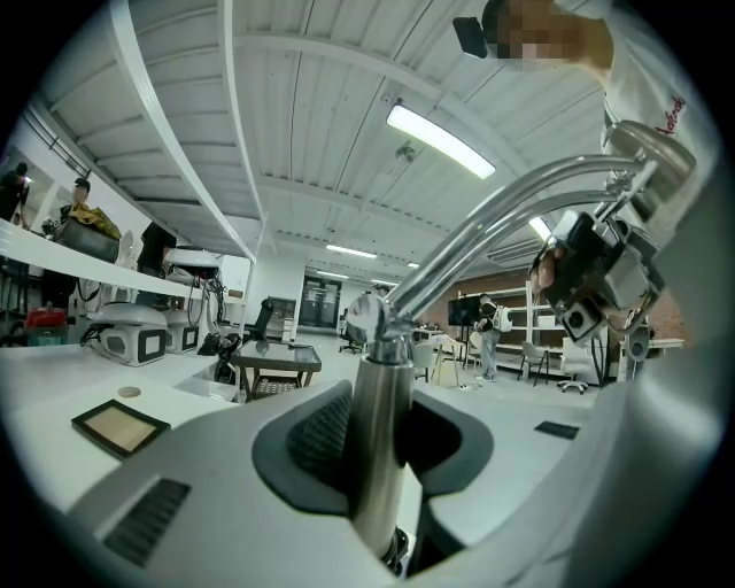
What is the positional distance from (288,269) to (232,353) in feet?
12.48

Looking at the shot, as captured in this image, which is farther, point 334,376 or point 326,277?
point 326,277

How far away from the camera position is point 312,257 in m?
4.46

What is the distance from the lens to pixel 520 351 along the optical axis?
317.4 cm

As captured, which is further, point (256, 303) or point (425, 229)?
point (256, 303)

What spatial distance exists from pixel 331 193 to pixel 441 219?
1.96 metres

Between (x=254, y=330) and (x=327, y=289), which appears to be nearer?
(x=254, y=330)

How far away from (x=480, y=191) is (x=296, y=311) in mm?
4692

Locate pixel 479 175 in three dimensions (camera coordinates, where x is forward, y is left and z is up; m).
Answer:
(1.349, -1.148, 1.152)

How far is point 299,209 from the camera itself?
2.94 metres

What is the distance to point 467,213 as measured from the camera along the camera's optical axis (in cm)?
251.4

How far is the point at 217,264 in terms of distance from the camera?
888 millimetres

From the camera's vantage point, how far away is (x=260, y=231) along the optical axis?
154.4cm

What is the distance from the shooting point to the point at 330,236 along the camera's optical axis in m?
3.91

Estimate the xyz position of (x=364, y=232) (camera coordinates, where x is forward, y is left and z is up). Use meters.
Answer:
(3.623, -0.018, 1.257)

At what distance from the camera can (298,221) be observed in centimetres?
334.1

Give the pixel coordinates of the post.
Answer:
(380,386)

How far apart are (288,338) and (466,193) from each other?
16.206 feet
